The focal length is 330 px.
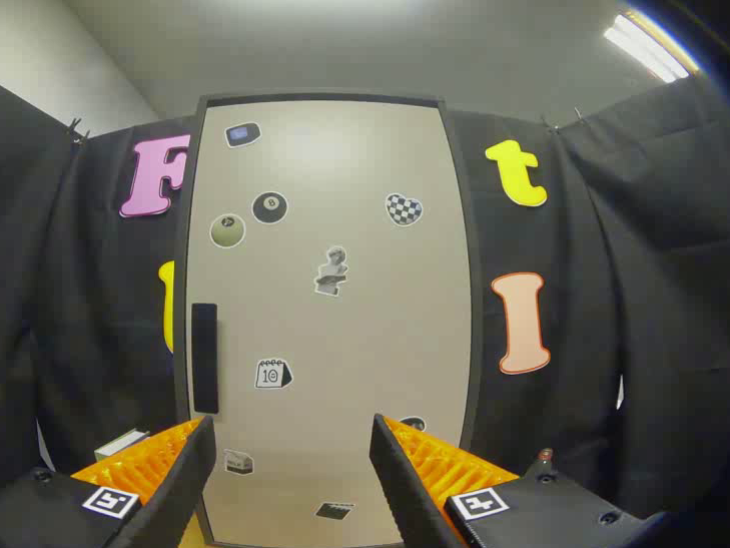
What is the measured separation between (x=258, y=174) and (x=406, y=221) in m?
0.190

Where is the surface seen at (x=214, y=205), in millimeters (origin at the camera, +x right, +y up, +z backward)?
(-174, 96, -353)

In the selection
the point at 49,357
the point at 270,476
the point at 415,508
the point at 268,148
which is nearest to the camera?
the point at 415,508

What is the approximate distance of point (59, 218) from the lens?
0.793m

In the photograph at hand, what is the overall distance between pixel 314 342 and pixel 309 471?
185 mm

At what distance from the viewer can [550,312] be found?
860 millimetres

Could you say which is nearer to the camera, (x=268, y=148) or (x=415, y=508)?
(x=415, y=508)

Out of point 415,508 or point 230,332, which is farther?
point 230,332

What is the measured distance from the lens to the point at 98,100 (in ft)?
3.586

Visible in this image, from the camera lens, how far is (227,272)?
343 mm

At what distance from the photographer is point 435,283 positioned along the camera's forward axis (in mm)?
386

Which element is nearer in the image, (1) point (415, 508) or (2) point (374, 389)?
(1) point (415, 508)

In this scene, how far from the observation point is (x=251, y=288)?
346 mm

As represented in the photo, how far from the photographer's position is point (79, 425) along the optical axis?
0.659 meters

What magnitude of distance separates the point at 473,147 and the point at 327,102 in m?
0.768

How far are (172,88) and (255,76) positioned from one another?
22.75 inches

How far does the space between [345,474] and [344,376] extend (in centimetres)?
14.8

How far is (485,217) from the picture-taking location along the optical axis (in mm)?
957

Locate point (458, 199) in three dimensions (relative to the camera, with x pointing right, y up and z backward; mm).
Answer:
(124, 110, -409)

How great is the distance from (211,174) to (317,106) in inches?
7.25

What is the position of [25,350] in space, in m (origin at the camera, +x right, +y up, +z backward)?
(-1.089, -0.273, -0.604)

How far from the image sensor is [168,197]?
93.0cm

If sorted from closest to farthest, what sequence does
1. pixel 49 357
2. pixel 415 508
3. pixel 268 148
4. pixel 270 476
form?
1. pixel 415 508
2. pixel 270 476
3. pixel 268 148
4. pixel 49 357
